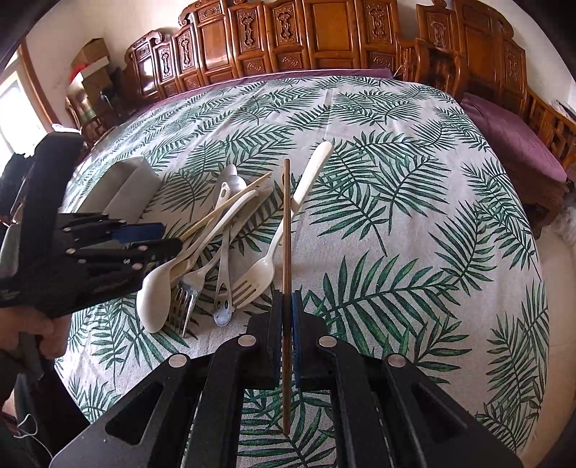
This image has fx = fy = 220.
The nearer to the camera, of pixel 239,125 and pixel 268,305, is pixel 268,305.
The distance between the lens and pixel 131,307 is 18.7 cm.
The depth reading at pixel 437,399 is 4.3 cm.
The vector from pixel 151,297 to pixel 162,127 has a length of 51.3 cm.
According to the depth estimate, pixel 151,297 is 16.0 cm from the camera.
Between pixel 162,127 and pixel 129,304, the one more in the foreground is pixel 129,304.
